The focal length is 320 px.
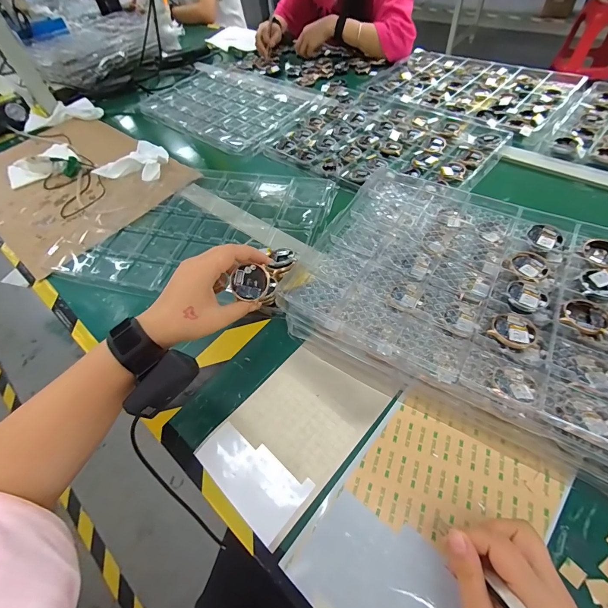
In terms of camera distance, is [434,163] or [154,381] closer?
[154,381]

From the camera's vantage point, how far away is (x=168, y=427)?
15.02 inches

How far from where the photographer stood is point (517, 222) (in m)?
0.45

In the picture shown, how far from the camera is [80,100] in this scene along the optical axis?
3.029ft

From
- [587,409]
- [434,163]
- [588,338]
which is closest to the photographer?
[587,409]

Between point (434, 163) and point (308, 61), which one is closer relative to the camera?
point (434, 163)

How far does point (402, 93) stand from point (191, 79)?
0.65 m

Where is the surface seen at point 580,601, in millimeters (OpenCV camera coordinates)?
(229, 247, 266)

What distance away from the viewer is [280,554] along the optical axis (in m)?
0.30

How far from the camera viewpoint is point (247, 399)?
393 millimetres

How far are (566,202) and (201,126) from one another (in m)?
0.81

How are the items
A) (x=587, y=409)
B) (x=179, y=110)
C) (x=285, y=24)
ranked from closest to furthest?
(x=587, y=409), (x=179, y=110), (x=285, y=24)

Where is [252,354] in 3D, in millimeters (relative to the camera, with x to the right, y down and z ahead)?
(-69, 67, 428)

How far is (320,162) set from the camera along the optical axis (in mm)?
670

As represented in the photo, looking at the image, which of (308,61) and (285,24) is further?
(285,24)

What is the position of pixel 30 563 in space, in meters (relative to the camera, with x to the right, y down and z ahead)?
(-0.189, 0.179, 0.224)

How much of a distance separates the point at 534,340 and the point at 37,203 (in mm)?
906

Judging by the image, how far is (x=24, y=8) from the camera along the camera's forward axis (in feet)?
3.76

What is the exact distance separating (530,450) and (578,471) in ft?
0.14

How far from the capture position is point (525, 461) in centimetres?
32.3

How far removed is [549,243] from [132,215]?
684mm

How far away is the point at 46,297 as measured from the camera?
524 mm

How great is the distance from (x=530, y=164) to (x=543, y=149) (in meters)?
0.04
